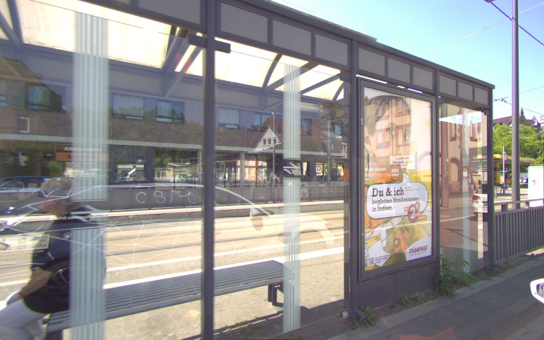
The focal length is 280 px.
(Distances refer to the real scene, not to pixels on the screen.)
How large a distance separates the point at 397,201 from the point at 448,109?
95.1 inches

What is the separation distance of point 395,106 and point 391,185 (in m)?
0.82

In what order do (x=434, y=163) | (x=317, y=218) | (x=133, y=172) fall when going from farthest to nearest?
(x=133, y=172)
(x=317, y=218)
(x=434, y=163)

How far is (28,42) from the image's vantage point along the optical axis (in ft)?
4.65

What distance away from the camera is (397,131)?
2.95 meters

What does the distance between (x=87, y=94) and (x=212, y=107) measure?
750 millimetres

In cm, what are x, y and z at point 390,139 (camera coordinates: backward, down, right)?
(-289, -33, 120)

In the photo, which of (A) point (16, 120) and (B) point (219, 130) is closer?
(A) point (16, 120)

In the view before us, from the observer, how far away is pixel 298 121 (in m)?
2.30

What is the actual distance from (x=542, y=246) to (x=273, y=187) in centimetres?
1096

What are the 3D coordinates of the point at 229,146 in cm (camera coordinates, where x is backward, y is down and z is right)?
(-2392, -212, -378)

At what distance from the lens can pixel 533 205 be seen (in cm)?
507

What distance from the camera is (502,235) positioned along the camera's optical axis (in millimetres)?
4277

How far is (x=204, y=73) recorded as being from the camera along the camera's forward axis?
1.86 metres

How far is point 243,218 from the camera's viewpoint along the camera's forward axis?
10.2m

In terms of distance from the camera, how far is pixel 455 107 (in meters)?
4.46

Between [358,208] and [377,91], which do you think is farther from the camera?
[377,91]

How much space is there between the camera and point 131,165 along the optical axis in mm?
20522

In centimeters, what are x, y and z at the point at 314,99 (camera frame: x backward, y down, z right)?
(-465, -117, 68)

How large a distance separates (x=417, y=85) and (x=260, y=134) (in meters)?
22.5

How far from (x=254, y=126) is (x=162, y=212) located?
16.4m

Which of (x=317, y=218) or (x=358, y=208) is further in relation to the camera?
(x=317, y=218)

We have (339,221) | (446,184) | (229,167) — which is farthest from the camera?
(229,167)
